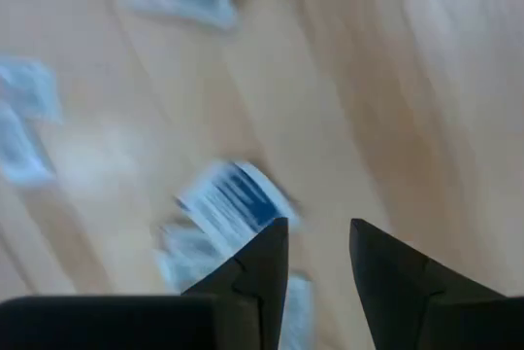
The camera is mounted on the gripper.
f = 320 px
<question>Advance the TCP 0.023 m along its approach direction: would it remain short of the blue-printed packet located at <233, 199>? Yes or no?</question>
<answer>yes</answer>
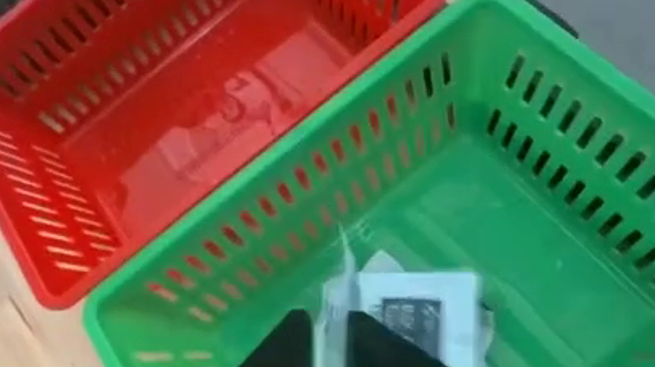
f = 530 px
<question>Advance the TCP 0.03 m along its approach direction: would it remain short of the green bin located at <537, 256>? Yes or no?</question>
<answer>yes</answer>
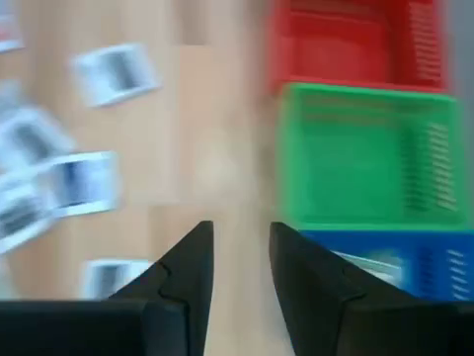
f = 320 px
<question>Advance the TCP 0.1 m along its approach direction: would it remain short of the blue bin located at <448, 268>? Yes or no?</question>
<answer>yes</answer>
